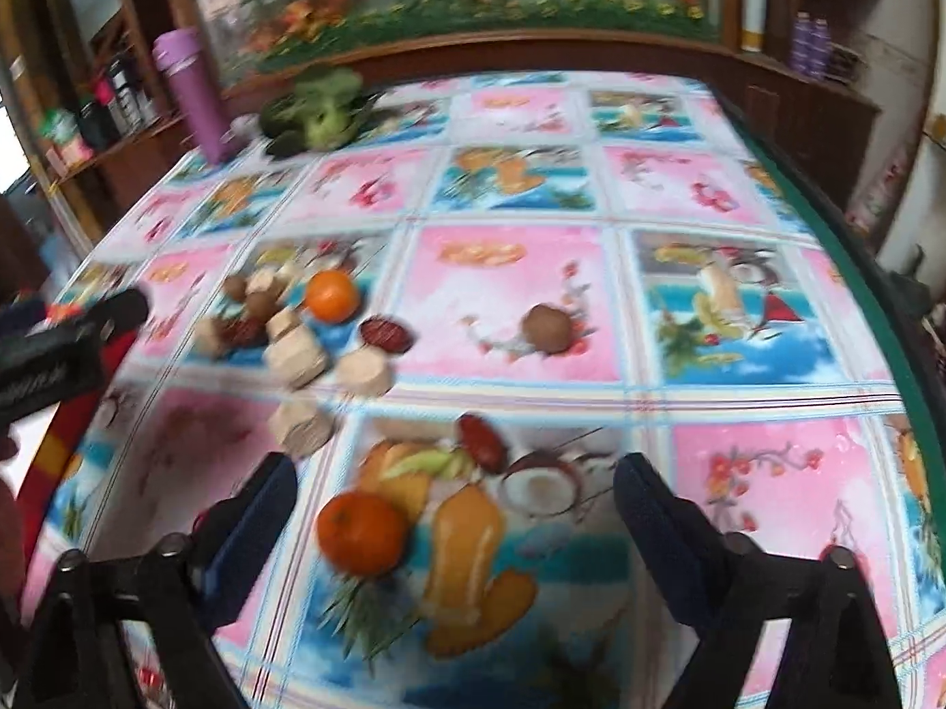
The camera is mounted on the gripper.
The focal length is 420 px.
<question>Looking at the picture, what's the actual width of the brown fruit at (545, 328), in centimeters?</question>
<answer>2.6 centimeters.</answer>
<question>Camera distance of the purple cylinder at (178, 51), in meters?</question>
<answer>0.363 meters.</answer>
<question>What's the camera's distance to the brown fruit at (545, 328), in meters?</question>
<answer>0.197 meters.</answer>
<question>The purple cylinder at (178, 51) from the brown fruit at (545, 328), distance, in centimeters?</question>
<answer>57.6 centimeters.</answer>
